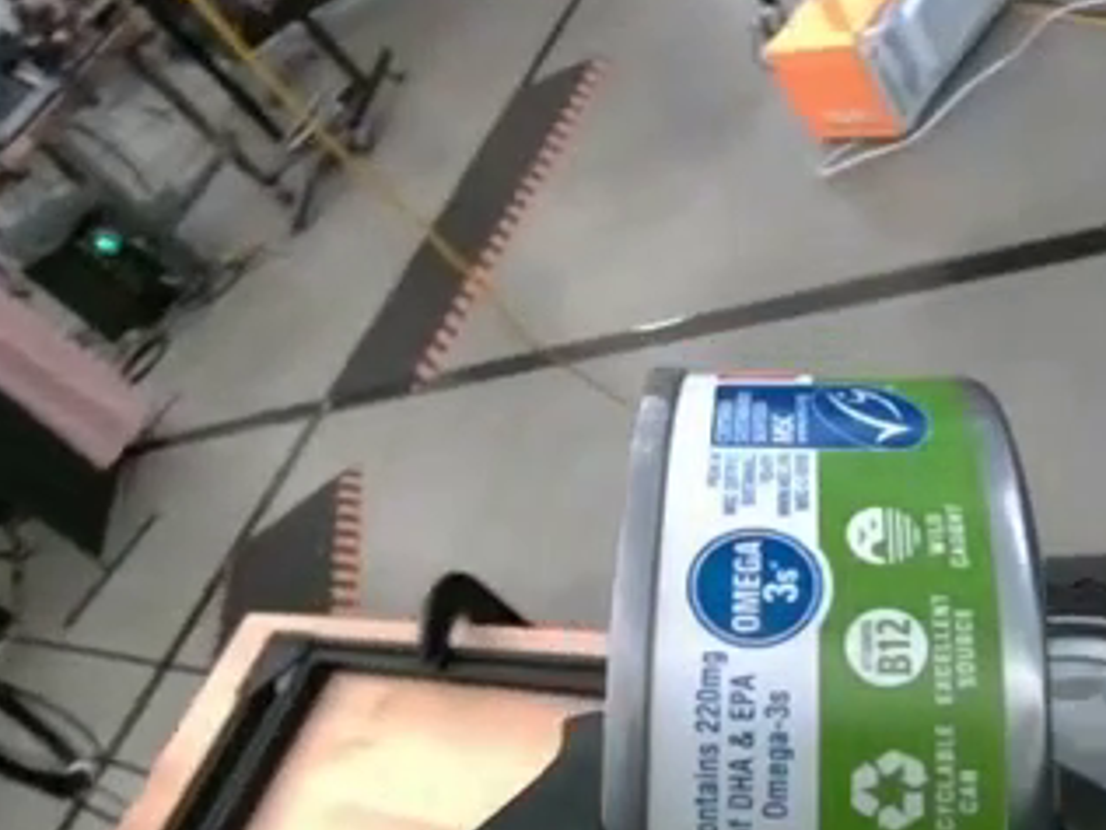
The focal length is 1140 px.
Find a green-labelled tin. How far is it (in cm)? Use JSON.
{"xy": [831, 793], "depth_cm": 8.3}
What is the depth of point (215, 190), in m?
5.36
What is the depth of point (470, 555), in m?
2.51
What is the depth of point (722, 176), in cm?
286.5
